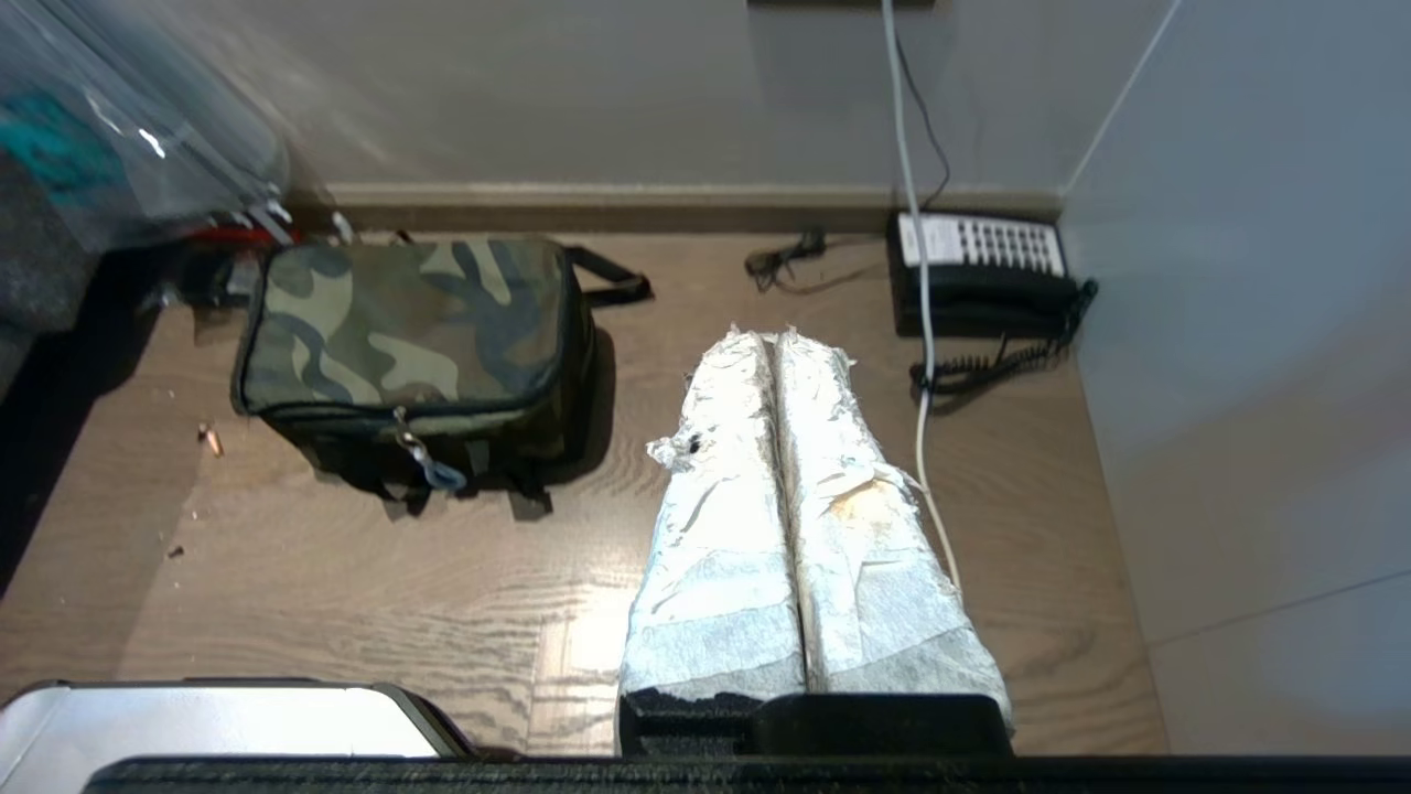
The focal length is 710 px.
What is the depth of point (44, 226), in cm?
74.4
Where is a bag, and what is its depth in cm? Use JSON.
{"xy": [419, 345], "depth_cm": 67.8}
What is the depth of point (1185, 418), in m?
0.641
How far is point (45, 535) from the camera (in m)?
0.775
